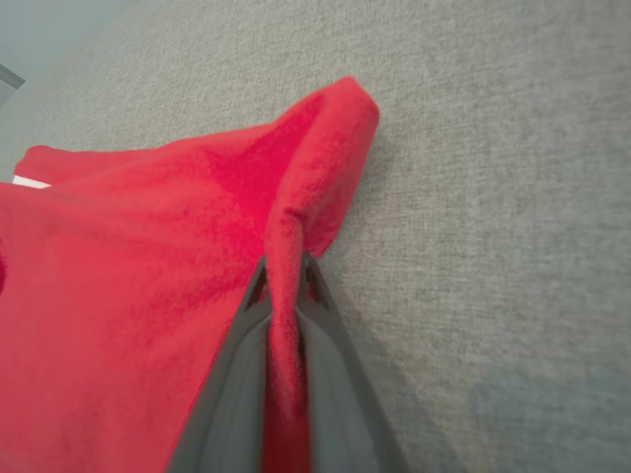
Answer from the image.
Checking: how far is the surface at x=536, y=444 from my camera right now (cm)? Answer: 7.7cm
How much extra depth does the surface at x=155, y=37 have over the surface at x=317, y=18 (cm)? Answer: 7.4cm
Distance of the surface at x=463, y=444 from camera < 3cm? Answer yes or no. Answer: no
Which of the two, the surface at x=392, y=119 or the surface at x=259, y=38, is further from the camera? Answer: the surface at x=259, y=38
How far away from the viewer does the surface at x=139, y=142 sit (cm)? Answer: 17.6cm
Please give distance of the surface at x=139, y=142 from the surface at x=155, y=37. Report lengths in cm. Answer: 10.4cm
